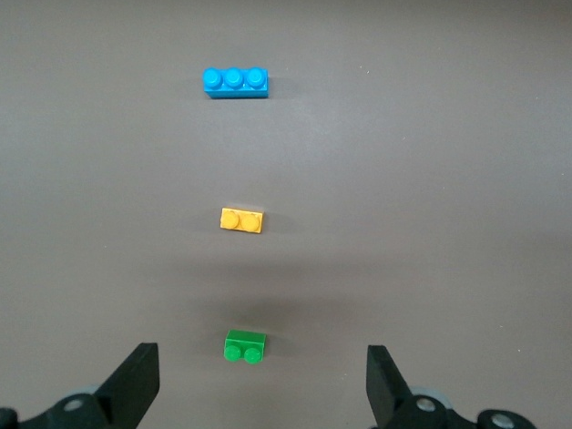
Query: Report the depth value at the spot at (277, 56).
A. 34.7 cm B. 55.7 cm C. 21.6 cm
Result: B.
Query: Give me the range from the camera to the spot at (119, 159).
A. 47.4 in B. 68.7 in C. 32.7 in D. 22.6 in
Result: D.
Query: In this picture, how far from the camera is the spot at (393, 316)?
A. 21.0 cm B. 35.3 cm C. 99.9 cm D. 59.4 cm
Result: D.
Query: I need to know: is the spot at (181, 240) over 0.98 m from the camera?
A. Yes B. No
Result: B.
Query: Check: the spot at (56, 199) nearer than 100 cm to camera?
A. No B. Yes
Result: B.
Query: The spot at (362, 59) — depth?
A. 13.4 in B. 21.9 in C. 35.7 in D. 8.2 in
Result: B.
